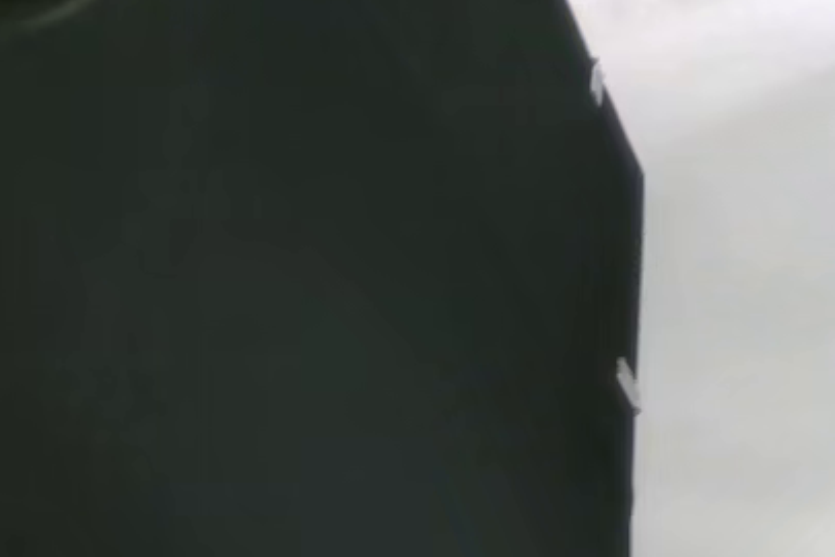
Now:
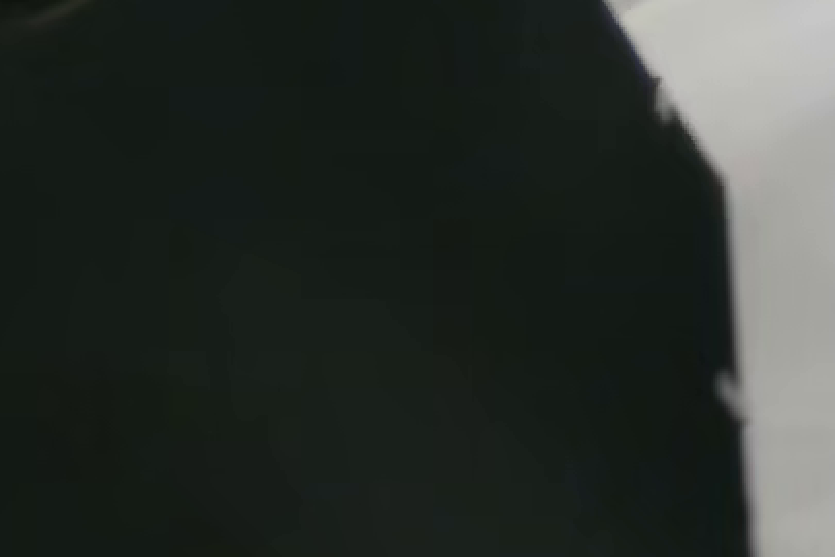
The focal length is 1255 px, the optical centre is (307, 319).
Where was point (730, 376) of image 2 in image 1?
[628, 365]
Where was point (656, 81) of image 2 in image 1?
[593, 62]
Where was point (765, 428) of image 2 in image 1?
[652, 418]
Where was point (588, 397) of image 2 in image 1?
[495, 366]
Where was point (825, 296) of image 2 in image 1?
[728, 296]
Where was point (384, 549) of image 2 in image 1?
[283, 496]
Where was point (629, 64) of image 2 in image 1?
[568, 40]
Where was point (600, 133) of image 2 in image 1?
[535, 103]
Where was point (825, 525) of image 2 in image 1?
[703, 520]
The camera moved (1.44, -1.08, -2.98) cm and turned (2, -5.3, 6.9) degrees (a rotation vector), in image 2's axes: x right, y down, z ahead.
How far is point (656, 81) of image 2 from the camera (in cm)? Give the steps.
Match in image 1: (593, 62)
Lens distortion: small
With the camera's turn undone = (593, 62) rotated by (-2, 5.3, -6.9) degrees = (684, 61)
Disparity in x = 684 - 656 = 28 px
Pixels from centre = 684 - 307 = 377 px
Depth = (focal length * move right - pixels from centre * move ahead) / disparity = (1255 * 1.44 - 377 * (-2.98)) / 28 = (1807.2 - (-1123.46)) / 28 = 2930.66 / 28 = 104.7 cm
